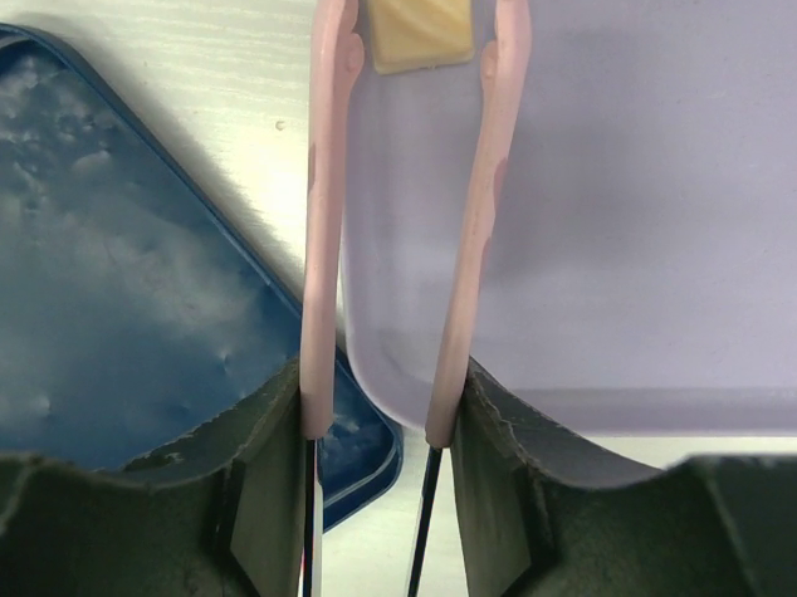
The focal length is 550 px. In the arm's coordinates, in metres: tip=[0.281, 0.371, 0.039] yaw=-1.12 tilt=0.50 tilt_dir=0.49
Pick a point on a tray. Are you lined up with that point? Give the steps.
Tray: pixel (77, 317)
Going straight down, the gripper lands at: (383, 317)
Offset right in the picture ≈ -0.102 m
Offset up in the picture ≈ -0.002 m
Picture right, in the arm's axes = (cos(yaw), sin(yaw)) = (cos(-1.12), sin(-1.12)) = (0.436, -0.900)
Picture up, in the arm's axes = (-sin(yaw), cos(yaw)) = (0.900, 0.436)
Move = offset right × picture right + offset up × picture up = -0.102 × (0.436, -0.900) + (-0.002) × (0.900, 0.436) = (-0.046, 0.091) m
Target = tip + move = (0.281, 0.371) + (-0.046, 0.091) = (0.235, 0.462) m
Distance to move = √((-0.046)² + 0.091²) = 0.102 m
Lined up (within 0.02 m)? 0.102 ≥ 0.02, so no
